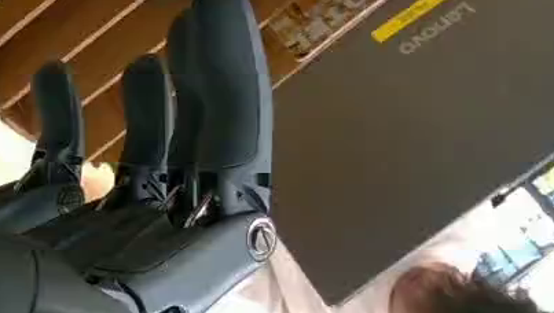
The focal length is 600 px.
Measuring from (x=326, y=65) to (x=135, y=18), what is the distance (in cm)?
19.9

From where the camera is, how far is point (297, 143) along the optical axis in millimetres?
414

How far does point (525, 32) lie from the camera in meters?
0.42

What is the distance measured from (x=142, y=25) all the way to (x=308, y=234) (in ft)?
0.58

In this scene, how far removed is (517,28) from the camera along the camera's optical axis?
1.378ft

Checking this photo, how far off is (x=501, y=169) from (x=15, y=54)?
0.928 ft

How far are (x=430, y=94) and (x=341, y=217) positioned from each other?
0.11 m

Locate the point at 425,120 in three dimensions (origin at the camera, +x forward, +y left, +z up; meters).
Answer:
(0.402, -0.096, 0.025)

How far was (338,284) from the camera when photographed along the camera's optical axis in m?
0.36

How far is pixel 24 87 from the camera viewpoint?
0.807 ft

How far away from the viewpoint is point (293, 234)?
38.2 centimetres

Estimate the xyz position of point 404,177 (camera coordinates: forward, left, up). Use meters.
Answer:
(0.386, -0.079, -0.013)

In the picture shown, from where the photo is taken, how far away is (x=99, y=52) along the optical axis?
0.27 metres

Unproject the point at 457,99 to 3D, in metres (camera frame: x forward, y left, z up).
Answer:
(0.404, -0.117, 0.038)

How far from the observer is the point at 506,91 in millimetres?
397

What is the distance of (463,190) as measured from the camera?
373mm

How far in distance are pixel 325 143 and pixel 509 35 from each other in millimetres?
147

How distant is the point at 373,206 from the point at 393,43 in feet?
0.43
